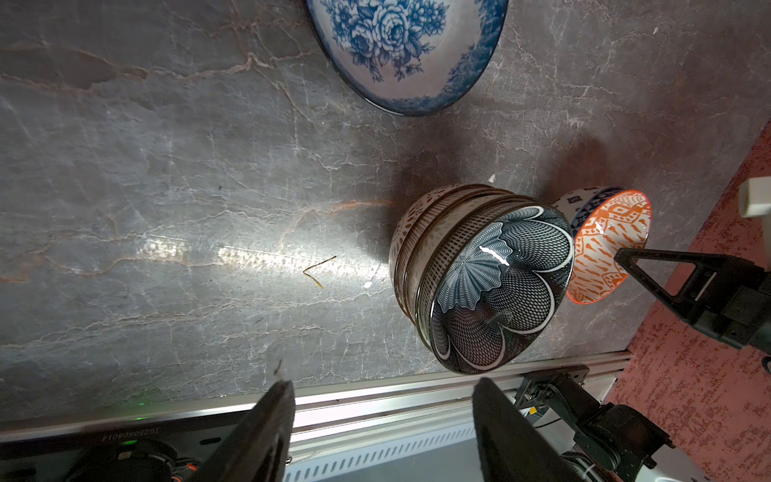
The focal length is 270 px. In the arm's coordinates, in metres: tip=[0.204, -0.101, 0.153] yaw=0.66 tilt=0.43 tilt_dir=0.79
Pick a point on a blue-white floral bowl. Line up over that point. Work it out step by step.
Blue-white floral bowl: at (408, 51)
Going straight down, the gripper lands at: (307, 237)
Gap right in the image ≈ 0.079 m
Gap up in the image ≈ 0.120 m
Image right, in the arm's axes = (cos(yaw), sin(yaw)) = (cos(0.66), sin(0.66)) = (0.790, 0.613)
Image up, in the arm's axes = (-sin(yaw), cos(yaw)) = (-0.613, 0.790)
Move = gap right × image right + gap up × image up = 0.079 × (0.790, 0.613) + 0.120 × (-0.613, 0.790) = (-0.011, 0.143) m
New position = tip + move = (0.204, -0.101) + (-0.011, 0.143) = (0.193, 0.042) m
Length of the move = √((-0.011)² + 0.143²) = 0.143 m
Lined up before moving (within 0.02 m)? 0.143 ≥ 0.02, so no
